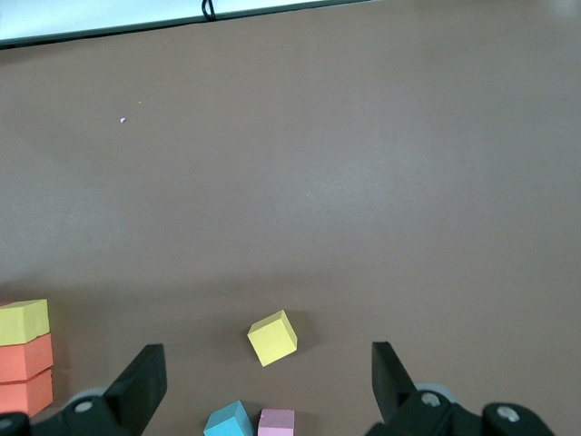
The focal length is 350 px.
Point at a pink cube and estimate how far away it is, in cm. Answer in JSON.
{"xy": [277, 422], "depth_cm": 60.0}
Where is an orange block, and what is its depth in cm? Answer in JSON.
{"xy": [23, 361], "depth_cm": 58.7}
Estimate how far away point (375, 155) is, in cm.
63.0
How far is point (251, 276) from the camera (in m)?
0.639
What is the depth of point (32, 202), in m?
0.654
